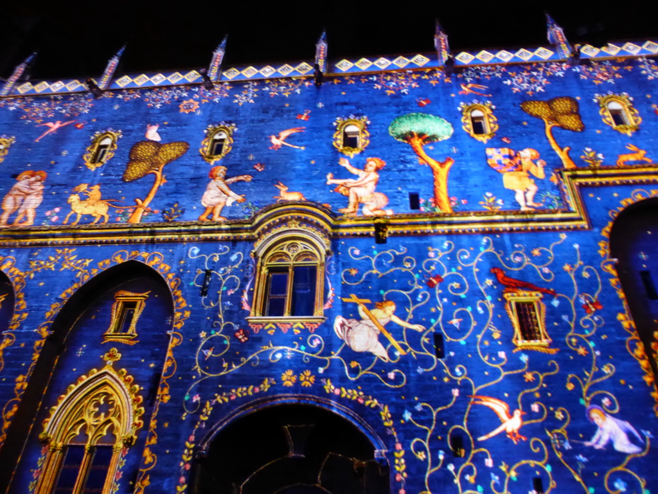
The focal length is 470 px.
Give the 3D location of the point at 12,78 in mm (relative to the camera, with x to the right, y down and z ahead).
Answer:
(-10850, -5783, 16172)

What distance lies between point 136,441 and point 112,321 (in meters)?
2.87

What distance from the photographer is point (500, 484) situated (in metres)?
8.09

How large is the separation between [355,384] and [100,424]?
5.46m

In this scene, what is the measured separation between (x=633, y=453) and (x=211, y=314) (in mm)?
8428

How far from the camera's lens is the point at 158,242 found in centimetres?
1162

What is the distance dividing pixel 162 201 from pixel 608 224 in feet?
35.8

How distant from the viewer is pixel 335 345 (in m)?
9.74

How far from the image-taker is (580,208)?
35.9ft

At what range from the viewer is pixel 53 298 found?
36.2 feet

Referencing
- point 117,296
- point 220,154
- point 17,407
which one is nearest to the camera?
point 17,407

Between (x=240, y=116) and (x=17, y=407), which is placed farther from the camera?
(x=240, y=116)

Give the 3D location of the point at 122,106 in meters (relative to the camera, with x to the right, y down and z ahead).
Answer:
(-6.56, -4.46, 14.98)

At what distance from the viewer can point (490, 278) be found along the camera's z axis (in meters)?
10.3

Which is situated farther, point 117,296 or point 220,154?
point 220,154

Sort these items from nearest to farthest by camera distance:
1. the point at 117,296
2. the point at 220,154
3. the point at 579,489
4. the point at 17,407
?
the point at 579,489 < the point at 17,407 < the point at 117,296 < the point at 220,154

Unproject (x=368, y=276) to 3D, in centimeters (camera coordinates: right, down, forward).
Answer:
(89, 66, 1058)

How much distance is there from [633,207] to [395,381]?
7095mm

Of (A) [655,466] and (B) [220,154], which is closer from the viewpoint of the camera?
(A) [655,466]

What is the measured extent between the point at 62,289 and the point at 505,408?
33.1 feet

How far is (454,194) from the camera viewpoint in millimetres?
11664

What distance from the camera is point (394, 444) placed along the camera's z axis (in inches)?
339

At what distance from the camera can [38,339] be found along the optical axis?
10.5m
